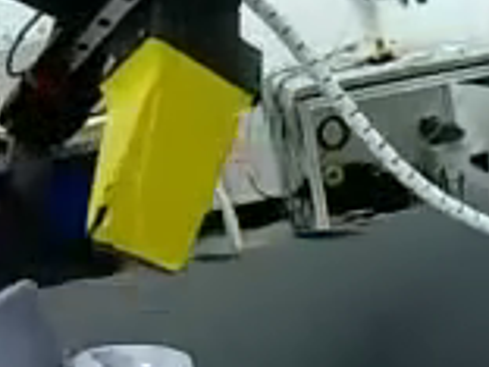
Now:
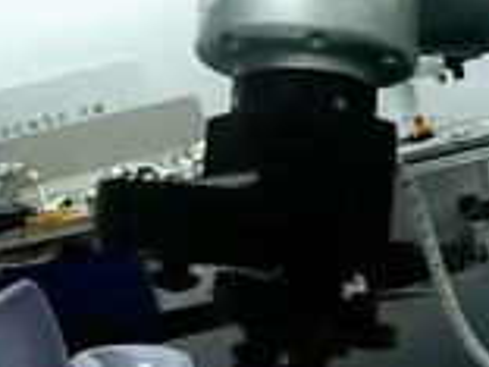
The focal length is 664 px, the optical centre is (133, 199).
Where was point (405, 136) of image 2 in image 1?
[366, 58]
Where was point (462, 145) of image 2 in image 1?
[423, 70]
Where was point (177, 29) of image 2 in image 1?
out of view
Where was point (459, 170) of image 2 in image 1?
[419, 94]
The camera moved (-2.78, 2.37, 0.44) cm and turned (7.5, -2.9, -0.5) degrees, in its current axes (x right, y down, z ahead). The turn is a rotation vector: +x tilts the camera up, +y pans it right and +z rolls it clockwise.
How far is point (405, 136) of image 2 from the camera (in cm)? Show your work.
In image 1: (366, 58)
Lens distortion: too large to triangulate
Depth ≈ 244.8 cm
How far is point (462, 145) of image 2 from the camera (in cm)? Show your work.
In image 1: (423, 70)
Lens distortion: too large to triangulate
Depth ≈ 203.5 cm
